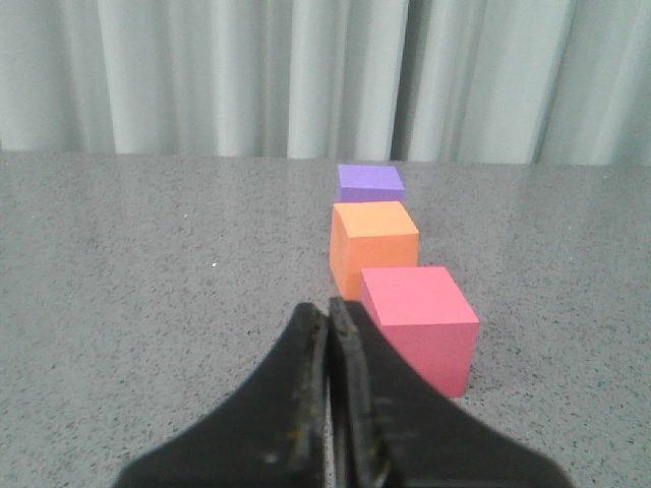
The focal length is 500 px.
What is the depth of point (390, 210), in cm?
41.9
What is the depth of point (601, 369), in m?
0.351
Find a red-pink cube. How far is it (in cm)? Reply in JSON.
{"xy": [417, 305], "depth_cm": 30.5}
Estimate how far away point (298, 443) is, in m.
0.064
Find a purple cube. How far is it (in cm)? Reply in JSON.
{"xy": [362, 182], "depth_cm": 47.5}
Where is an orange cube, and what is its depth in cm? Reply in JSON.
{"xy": [373, 234], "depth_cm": 38.0}
